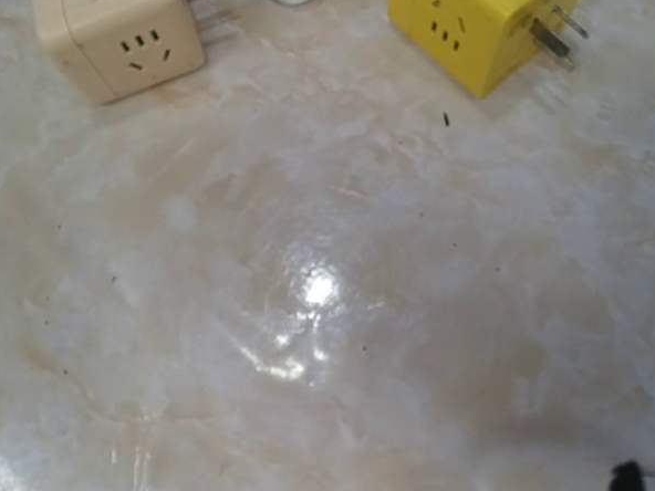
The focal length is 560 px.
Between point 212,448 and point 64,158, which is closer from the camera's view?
point 212,448

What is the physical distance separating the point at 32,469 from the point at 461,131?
8.87 inches

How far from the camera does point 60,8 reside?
194 mm

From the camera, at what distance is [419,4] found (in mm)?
215

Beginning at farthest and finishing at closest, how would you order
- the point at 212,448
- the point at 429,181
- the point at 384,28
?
the point at 384,28 → the point at 429,181 → the point at 212,448

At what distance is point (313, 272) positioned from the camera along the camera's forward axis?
219 millimetres

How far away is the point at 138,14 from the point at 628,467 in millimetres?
253

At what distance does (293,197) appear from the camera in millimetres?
228

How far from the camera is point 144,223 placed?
0.229 meters

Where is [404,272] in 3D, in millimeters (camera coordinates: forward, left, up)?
(217, -30, -10)

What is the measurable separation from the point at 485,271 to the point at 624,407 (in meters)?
0.076

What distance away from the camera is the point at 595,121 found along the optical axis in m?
0.229

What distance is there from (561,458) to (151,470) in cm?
15.5

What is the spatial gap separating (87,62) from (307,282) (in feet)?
0.409

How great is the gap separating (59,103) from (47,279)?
8.5 cm

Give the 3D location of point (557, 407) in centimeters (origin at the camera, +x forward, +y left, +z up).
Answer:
(19.9, -8.6, -6.1)

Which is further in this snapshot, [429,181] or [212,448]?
[429,181]

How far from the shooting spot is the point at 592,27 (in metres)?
0.242

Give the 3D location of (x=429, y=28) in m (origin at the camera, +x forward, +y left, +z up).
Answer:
(0.222, -0.042, 0.090)

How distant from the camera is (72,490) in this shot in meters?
0.201

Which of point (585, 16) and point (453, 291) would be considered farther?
point (585, 16)

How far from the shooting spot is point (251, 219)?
226 mm

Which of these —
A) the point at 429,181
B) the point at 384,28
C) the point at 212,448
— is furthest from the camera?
the point at 384,28
